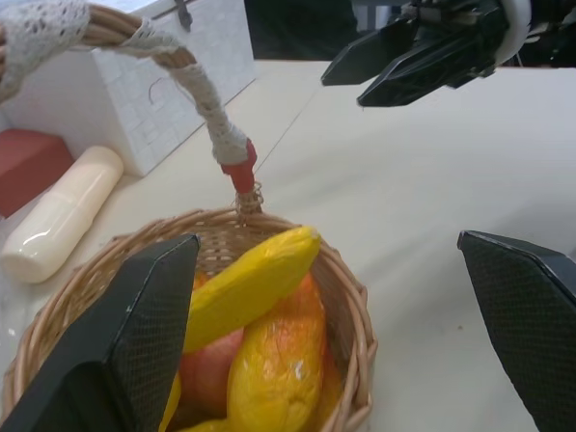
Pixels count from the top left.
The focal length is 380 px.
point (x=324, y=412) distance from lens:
178 mm.
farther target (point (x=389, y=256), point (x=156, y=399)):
Point (x=389, y=256).
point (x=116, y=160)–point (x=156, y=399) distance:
492 mm.
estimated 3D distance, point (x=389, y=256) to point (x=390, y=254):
4 mm.
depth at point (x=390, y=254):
360 mm.
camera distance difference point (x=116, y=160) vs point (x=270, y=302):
302 mm.
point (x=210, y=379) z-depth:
219 mm.
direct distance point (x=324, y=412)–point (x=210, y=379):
74 mm.
